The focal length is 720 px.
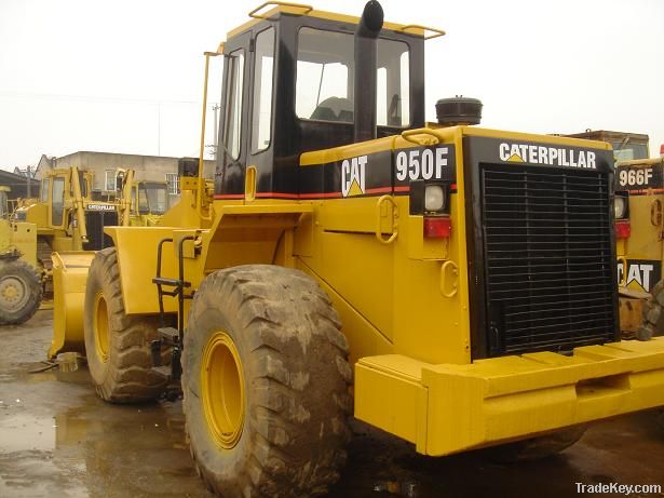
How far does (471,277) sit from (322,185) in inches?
57.4

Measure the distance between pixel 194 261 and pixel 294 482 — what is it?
2403 millimetres

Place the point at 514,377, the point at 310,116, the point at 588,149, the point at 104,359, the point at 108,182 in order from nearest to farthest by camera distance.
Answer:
the point at 514,377 → the point at 588,149 → the point at 310,116 → the point at 104,359 → the point at 108,182

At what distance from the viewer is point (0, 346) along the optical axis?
10.1m

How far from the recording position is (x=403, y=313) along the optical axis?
13.5 ft

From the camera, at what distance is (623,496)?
449cm

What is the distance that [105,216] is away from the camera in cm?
1594

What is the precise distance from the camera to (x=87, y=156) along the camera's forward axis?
45.7m

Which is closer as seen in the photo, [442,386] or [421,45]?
[442,386]

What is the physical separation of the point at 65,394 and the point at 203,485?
3049mm

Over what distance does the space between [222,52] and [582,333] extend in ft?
11.2

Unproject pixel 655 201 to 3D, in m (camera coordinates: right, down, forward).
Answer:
(3.15, -0.46, 7.02)

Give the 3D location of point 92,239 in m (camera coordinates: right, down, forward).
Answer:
(-5.25, -0.21, 15.82)

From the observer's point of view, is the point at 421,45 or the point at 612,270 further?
the point at 421,45

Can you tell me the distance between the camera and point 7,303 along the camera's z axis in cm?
1202

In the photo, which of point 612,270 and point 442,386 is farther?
point 612,270

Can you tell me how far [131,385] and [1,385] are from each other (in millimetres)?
1973

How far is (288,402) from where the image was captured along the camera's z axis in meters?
3.75

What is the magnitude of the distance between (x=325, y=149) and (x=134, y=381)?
2.90 metres

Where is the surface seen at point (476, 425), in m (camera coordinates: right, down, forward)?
(0.65, 0.79, 3.24)

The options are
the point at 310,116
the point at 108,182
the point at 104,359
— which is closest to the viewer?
the point at 310,116

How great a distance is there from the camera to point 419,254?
3717 millimetres

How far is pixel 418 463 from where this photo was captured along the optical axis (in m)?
5.02
